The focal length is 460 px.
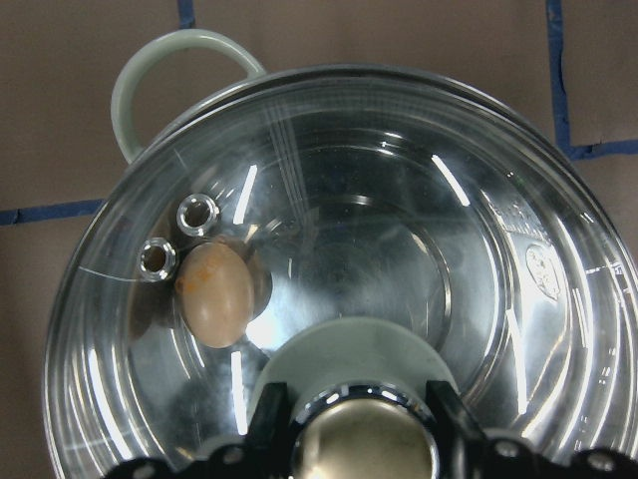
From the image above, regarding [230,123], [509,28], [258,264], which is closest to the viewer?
[230,123]

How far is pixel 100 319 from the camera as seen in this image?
0.641 feet

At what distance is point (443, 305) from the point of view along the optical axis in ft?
0.93

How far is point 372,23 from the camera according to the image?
11.97 inches

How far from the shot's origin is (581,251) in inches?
7.55

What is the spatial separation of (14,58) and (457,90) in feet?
0.98

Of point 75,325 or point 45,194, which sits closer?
point 75,325

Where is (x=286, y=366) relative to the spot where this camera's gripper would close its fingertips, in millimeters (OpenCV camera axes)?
(-24, -13, 3)

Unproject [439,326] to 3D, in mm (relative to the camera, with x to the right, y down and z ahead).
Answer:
(72, 54, 285)

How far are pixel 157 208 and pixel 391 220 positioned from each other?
13.6cm

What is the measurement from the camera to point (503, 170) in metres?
0.20

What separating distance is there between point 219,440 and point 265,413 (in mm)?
135

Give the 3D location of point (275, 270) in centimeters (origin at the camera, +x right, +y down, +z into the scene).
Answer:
(-2.7, 1.9, 27.4)

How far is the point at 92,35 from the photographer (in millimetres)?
308

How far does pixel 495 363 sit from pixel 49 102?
13.16 inches

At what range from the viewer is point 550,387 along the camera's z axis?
0.22 meters

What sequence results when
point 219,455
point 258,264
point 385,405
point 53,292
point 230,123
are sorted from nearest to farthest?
1. point 219,455
2. point 385,405
3. point 230,123
4. point 258,264
5. point 53,292

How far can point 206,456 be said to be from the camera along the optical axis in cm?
11.5

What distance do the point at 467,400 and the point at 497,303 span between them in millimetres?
62

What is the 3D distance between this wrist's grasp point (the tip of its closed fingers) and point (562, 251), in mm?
112

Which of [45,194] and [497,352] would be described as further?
[45,194]

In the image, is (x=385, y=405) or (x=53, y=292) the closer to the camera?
(x=385, y=405)

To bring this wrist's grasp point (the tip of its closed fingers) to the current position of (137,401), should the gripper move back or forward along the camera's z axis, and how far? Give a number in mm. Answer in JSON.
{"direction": "forward", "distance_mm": 48}

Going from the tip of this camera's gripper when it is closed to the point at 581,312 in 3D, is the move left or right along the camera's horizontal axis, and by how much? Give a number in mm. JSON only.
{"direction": "right", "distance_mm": 101}

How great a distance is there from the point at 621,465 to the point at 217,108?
16.8 cm

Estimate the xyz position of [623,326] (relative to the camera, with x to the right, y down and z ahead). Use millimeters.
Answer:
(124, 36, 189)

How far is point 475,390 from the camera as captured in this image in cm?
27.8
